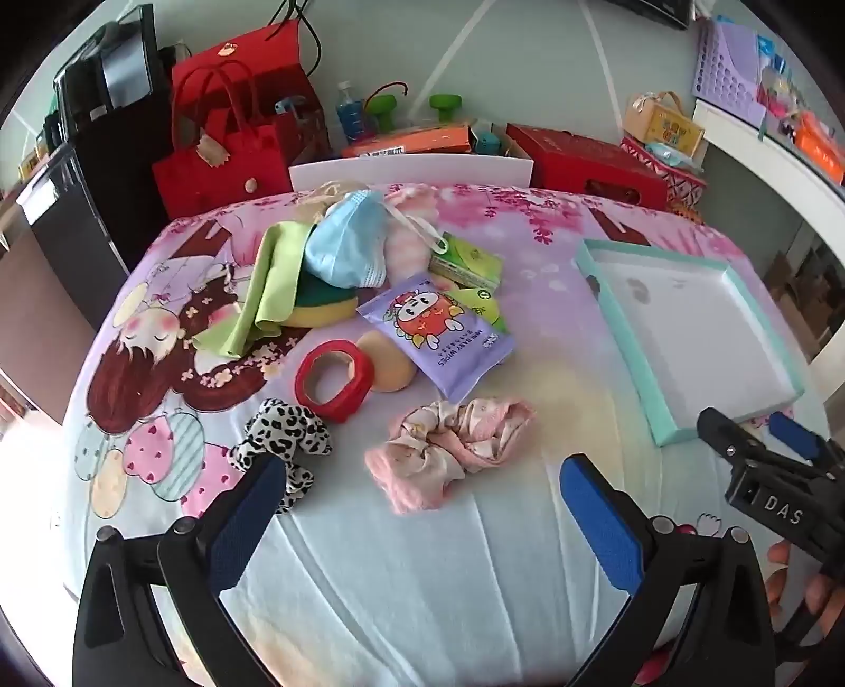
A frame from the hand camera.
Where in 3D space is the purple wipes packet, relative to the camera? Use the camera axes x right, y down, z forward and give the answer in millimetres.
14, -19, 215
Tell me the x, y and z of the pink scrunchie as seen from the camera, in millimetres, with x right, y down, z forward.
12, 44, 183
